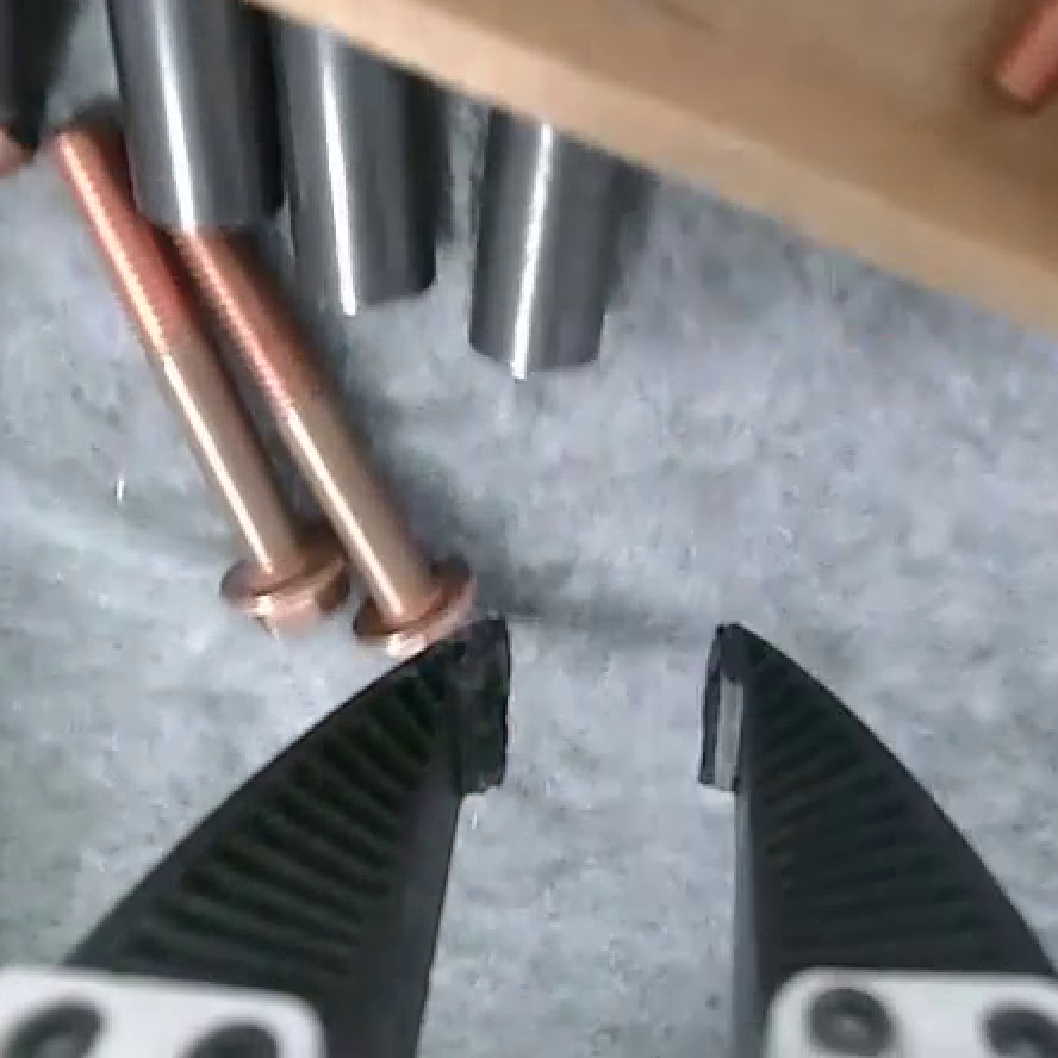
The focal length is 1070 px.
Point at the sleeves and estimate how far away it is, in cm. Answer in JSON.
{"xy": [353, 151], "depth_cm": 12.8}
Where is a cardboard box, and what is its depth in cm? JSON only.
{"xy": [780, 177], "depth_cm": 10.2}
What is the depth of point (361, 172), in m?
0.129
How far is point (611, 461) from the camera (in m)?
0.167
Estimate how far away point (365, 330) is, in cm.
15.5
